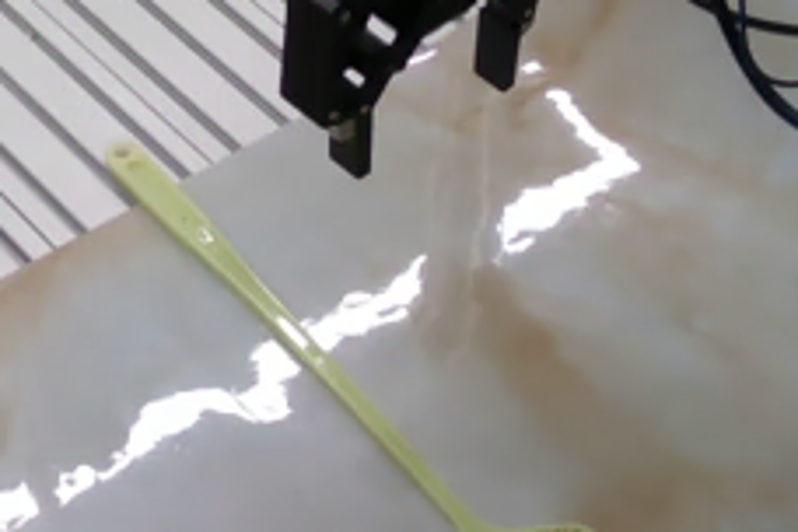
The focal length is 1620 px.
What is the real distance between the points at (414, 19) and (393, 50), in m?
0.015
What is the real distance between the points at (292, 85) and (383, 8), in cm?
5.0
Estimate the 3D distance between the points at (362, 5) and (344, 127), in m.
0.051
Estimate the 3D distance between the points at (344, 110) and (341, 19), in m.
0.055
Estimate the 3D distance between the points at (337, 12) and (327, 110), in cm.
4.7
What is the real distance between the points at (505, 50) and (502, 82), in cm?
1.8
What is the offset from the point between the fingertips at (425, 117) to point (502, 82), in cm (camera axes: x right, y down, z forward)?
3.6, -1.9, 1.2
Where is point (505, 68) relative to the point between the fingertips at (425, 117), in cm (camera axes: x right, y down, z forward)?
3.7, -2.4, 0.5
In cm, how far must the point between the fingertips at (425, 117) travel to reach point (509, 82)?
4.5
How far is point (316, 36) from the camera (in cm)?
64.7
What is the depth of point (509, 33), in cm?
73.5
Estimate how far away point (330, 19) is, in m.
0.637
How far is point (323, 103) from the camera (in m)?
0.667
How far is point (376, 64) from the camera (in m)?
0.673
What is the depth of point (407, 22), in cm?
66.5
